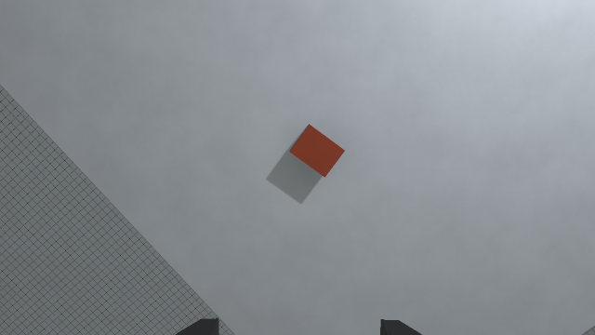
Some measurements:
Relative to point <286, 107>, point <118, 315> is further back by 101.4 cm.
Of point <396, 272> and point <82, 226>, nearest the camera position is point <396, 272>.
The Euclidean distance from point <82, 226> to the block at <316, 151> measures 131.8 cm.
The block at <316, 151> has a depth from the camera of 43.6 cm.
